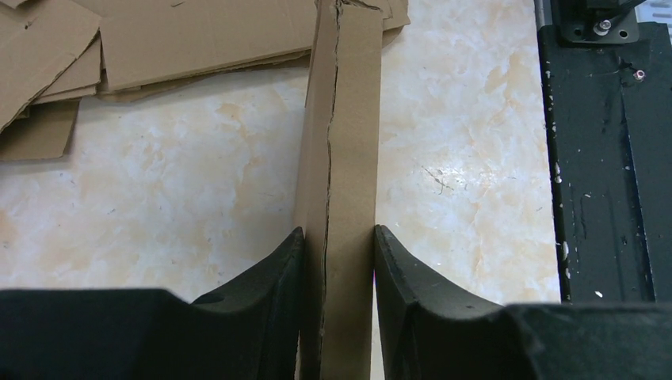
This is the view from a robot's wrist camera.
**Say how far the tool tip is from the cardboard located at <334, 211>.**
Roughly 23 mm

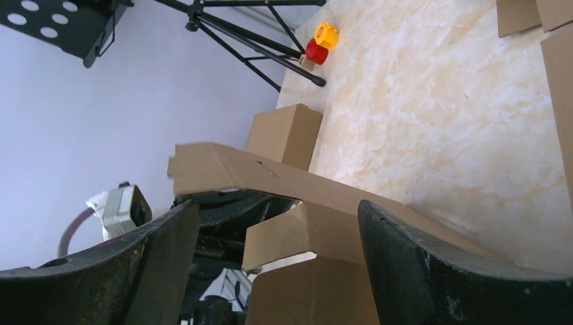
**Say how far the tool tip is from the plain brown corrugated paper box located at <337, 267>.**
Roughly 41 mm

